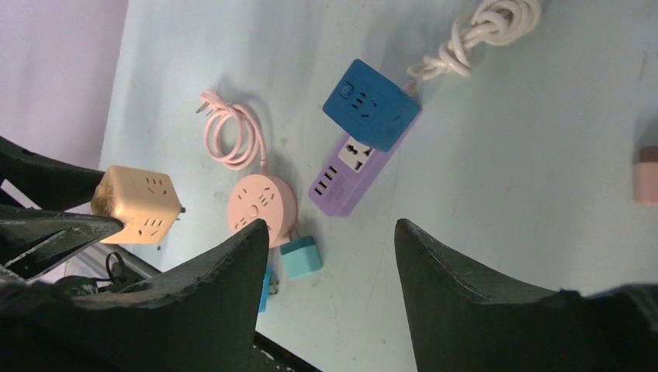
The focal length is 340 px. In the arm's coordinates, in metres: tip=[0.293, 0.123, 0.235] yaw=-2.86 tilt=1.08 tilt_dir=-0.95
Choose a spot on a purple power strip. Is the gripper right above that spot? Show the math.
Purple power strip: at (341, 184)
Spot straight below the gripper: (450, 222)
Offset right in the picture: about -0.108 m
Offset up in the picture: about 0.043 m
Picture right, in the arm's axes = (cos(yaw), sin(yaw)) = (cos(-2.86), sin(-2.86)) = (-0.961, -0.278)
Picture up, in the arm's axes = (-sin(yaw), cos(yaw)) = (0.278, -0.961)
Move = offset right * picture right + offset up * picture up = -0.108 * (-0.961, -0.278) + 0.043 * (0.278, -0.961) = (0.116, -0.011) m
New position = tip + move = (0.293, 0.123) + (0.116, -0.011) = (0.409, 0.112) m
Distance to move = sqrt(0.116^2 + (-0.011)^2) = 0.117 m
Lined up (within 0.02 m)? 0.117 >= 0.02, so no
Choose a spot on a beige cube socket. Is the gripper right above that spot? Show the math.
Beige cube socket: at (136, 198)
Spot straight below the gripper: (450, 222)
Offset right in the picture: about -0.225 m
Offset up in the picture: about 0.022 m
Picture right, in the arm's axes = (cos(yaw), sin(yaw)) = (cos(-2.86), sin(-2.86)) = (-0.961, -0.278)
Picture up, in the arm's axes = (-sin(yaw), cos(yaw)) = (0.278, -0.961)
Move = offset right * picture right + offset up * picture up = -0.225 * (-0.961, -0.278) + 0.022 * (0.278, -0.961) = (0.222, 0.041) m
New position = tip + move = (0.293, 0.123) + (0.222, 0.041) = (0.515, 0.164) m
Distance to move = sqrt(0.222^2 + 0.041^2) = 0.226 m
Lined up (within 0.02 m)? 0.226 >= 0.02, so no
